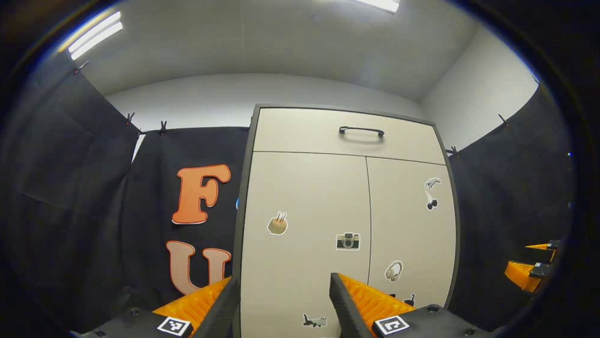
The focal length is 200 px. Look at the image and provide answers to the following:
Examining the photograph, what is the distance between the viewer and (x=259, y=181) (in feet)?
1.266

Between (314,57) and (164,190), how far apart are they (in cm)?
199.4

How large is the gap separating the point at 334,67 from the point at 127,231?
8.019 ft

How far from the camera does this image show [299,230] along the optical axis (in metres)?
0.340

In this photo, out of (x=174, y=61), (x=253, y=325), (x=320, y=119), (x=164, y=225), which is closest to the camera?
(x=253, y=325)

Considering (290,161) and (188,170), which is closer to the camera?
(290,161)

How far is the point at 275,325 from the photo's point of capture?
0.824 feet

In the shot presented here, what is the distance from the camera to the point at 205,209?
0.747m

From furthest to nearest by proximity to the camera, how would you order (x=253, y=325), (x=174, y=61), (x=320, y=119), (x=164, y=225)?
1. (x=174, y=61)
2. (x=164, y=225)
3. (x=320, y=119)
4. (x=253, y=325)

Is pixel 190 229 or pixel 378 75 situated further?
pixel 378 75

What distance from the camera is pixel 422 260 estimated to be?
0.307 m

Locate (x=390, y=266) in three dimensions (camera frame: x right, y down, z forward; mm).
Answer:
(188, 213, 304)

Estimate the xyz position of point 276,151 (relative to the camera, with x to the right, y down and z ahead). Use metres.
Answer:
(-0.052, -0.045, 0.420)

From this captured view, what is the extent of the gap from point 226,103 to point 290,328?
188.6cm

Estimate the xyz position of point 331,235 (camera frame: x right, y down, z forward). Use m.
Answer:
(0.062, 0.140, 0.336)

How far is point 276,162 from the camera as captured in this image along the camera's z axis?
1.335ft

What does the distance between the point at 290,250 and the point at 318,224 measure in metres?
0.077

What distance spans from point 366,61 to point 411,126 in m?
1.820

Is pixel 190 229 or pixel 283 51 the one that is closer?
pixel 190 229

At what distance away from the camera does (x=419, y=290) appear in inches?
10.85

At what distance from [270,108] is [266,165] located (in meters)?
0.200

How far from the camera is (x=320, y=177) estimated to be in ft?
1.280

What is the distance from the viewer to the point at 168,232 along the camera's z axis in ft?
2.221
